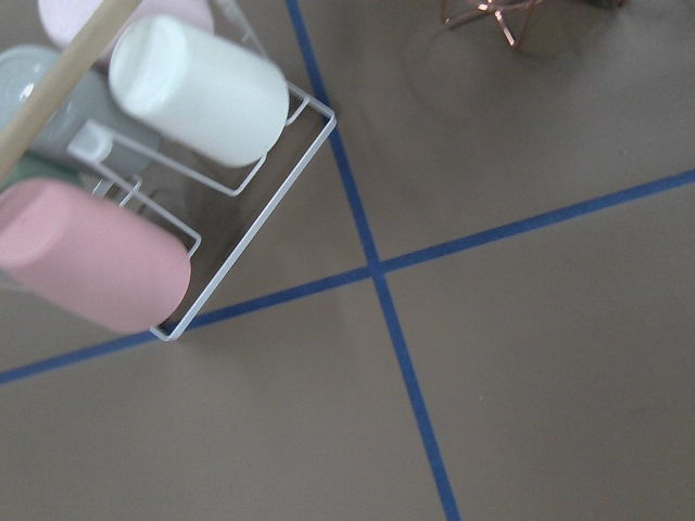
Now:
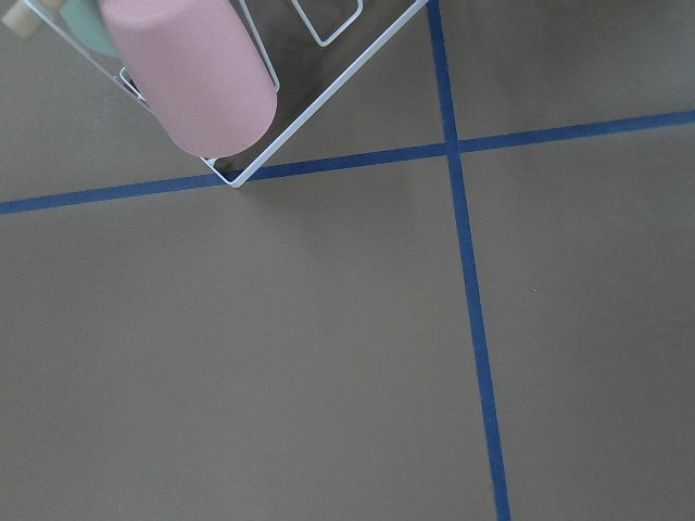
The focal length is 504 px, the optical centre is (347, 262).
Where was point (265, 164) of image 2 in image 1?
[199, 312]
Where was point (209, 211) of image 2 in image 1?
[151, 367]
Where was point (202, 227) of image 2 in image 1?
[147, 384]
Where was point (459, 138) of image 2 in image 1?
[381, 259]
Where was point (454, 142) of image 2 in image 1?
[376, 264]
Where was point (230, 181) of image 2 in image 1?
[168, 335]
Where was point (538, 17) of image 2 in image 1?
[437, 131]
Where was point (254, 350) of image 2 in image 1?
[212, 501]
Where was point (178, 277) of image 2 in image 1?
[130, 437]
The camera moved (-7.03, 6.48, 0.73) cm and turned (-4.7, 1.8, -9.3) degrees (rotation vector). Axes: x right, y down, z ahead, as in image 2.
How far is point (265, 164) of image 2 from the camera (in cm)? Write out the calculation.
Match in image 1: (199, 312)
Lens distortion: small
Without the rotation = (199, 312) rotated by (4.7, -1.8, 9.3) degrees = (179, 245)
Disparity in x = 179 - 265 = -86 px
Pixels from centre = 179 - 347 = -168 px
Depth = (focal length · move right - pixels from centre · move ahead) / disparity = (504 · (-7.03) - (-168) · 0.73) / (-86) = (-3543.12 - (-122.64)) / (-86) = -3420.48 / (-86) = 39.8 cm
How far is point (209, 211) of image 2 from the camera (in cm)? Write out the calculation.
Match in image 1: (151, 367)
Lens distortion: small
Without the rotation = (151, 367) rotated by (4.7, -1.8, 9.3) degrees = (124, 292)
Disparity in x = 124 - 209 = -85 px
Pixels from centre = 124 - 347 = -223 px
Depth = (focal length · move right - pixels from centre · move ahead) / disparity = (504 · (-7.03) - (-223) · 0.73) / (-85) = (-3543.12 - (-162.79)) / (-85) = -3380.33 / (-85) = 39.8 cm
